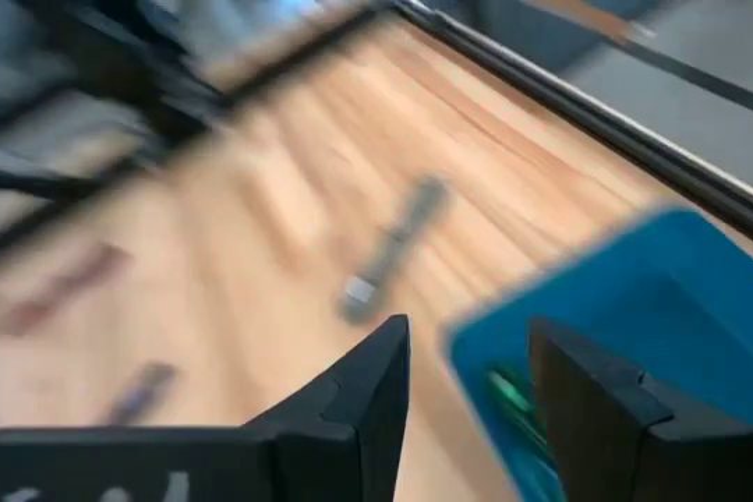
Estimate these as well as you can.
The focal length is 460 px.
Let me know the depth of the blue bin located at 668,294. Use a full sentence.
From the viewpoint of this photo, the blue bin is 336 mm away.

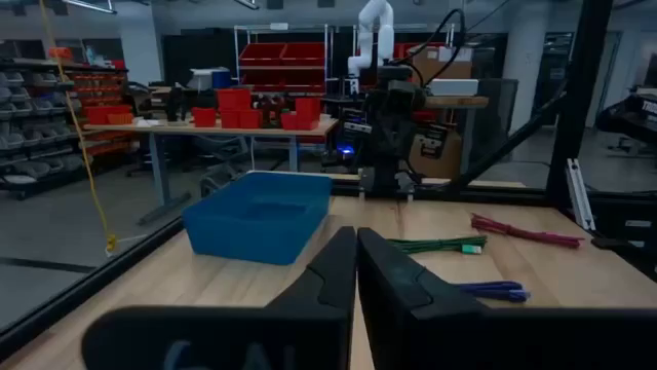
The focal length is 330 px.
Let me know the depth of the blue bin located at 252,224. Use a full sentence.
From the viewpoint of this photo, the blue bin located at 252,224 is 474 mm away.

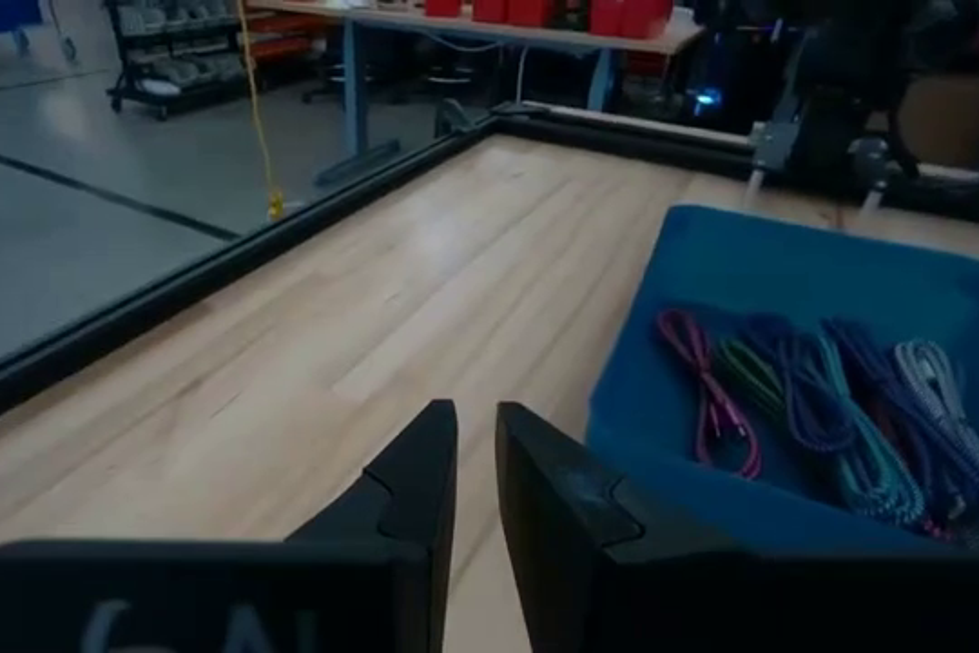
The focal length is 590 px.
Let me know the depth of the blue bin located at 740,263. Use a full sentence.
From the viewpoint of this photo, the blue bin located at 740,263 is 379 mm away.

